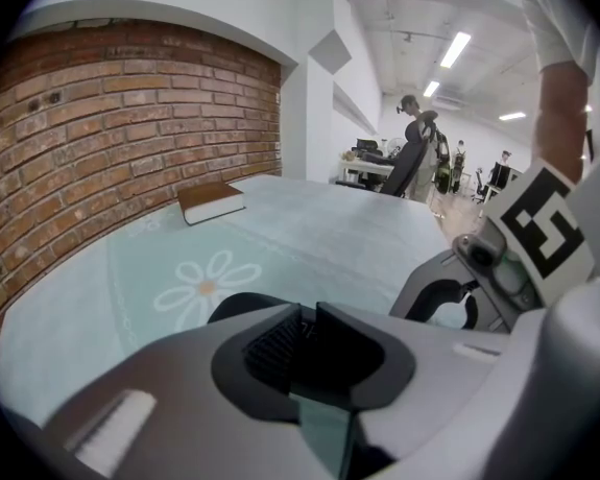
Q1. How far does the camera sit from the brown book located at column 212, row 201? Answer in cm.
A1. Approximately 35.1 centimeters

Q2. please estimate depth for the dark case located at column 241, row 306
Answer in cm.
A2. Approximately 13.2 centimeters

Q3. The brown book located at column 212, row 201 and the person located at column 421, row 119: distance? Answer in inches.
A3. Approximately 34.7 inches

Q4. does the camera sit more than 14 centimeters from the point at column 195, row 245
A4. Yes

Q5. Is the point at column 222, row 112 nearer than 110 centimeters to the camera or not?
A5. Yes

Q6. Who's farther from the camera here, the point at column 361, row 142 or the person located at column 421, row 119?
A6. The point at column 361, row 142

